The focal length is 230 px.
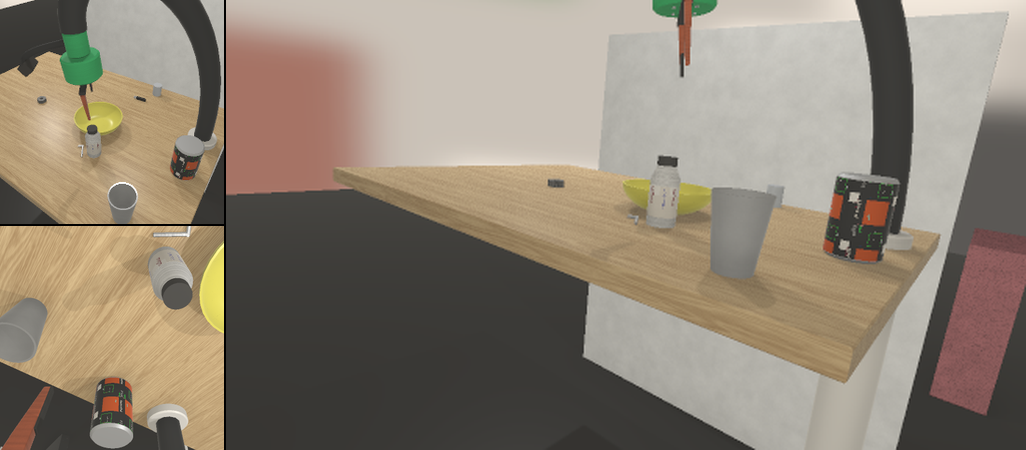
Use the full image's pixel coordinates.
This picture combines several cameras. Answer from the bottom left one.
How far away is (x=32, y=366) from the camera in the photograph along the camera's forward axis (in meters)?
0.448

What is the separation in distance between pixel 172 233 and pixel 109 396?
0.918 feet

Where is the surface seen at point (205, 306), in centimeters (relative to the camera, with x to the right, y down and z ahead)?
(13.2, -4.4, 31.8)

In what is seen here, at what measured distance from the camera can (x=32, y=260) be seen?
0.323 metres

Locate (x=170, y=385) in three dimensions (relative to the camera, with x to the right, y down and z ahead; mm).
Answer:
(120, 97, 460)

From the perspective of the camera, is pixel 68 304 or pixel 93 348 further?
pixel 93 348

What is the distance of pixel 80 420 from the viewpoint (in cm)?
183.1

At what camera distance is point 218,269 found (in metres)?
0.308

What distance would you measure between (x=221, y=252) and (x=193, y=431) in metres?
0.431

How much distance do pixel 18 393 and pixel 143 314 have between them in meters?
1.551

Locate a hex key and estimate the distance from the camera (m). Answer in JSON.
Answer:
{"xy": [173, 233], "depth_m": 0.288}

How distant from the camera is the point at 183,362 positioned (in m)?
0.422

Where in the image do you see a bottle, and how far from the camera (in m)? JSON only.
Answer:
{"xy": [170, 277], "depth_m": 0.237}

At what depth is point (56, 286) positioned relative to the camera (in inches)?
13.58

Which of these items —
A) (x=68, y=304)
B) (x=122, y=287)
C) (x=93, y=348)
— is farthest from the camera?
(x=93, y=348)

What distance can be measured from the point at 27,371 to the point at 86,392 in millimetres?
128

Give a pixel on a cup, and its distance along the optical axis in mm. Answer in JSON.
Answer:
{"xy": [14, 338], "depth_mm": 347}

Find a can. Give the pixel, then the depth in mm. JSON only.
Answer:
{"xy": [112, 413], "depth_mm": 381}

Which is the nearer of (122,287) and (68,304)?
(122,287)

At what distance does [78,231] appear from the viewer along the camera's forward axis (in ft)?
0.976

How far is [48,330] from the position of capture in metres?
0.395
